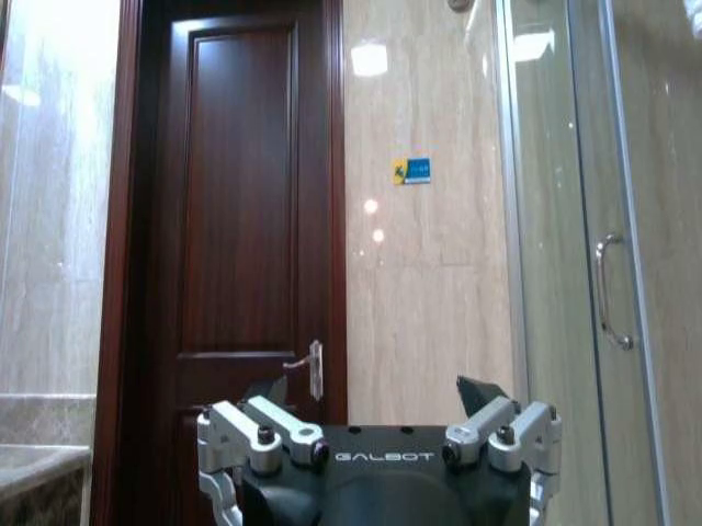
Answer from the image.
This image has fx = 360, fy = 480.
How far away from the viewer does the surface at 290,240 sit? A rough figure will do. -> 126 cm.
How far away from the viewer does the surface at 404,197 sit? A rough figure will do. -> 115 cm.
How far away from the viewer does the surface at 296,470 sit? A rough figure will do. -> 12 cm.
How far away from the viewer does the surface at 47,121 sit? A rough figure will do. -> 129 cm.
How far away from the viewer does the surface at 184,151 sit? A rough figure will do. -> 134 cm.
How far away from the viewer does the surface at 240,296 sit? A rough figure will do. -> 126 cm.
